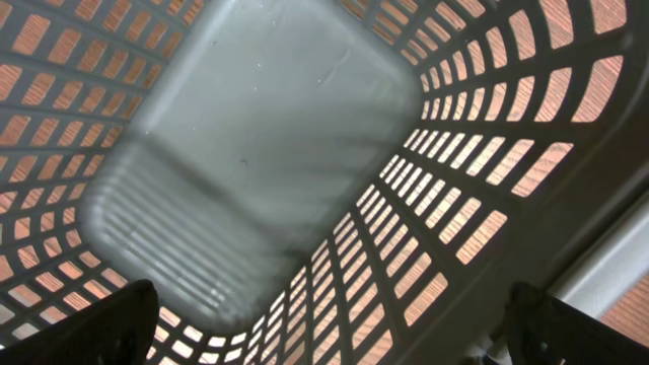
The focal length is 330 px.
### the grey basket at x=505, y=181 less than 60 millimetres from the end effector fingertips
Return a boolean.
False

